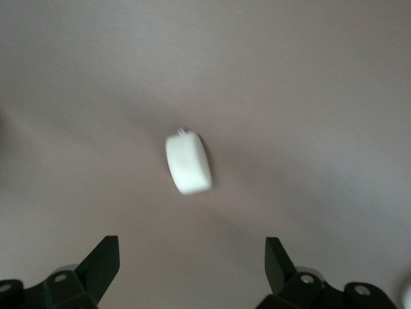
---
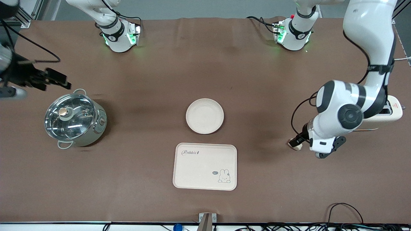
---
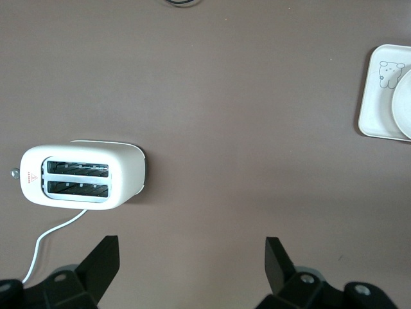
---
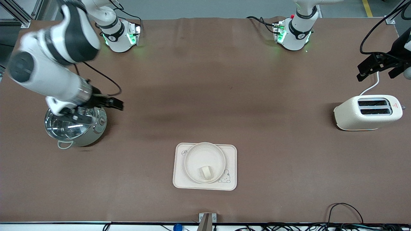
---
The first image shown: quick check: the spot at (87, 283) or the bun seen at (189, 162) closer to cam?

spot at (87, 283)

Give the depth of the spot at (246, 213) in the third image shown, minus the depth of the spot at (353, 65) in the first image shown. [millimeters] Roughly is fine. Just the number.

399

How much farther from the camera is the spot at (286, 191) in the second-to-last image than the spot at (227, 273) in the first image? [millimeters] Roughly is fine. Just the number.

331

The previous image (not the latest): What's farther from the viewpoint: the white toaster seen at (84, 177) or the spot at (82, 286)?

white toaster seen at (84, 177)

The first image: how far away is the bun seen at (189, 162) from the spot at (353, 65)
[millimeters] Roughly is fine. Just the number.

198

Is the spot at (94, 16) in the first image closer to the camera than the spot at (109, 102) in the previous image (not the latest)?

Yes.

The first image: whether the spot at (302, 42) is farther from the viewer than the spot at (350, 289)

Yes.

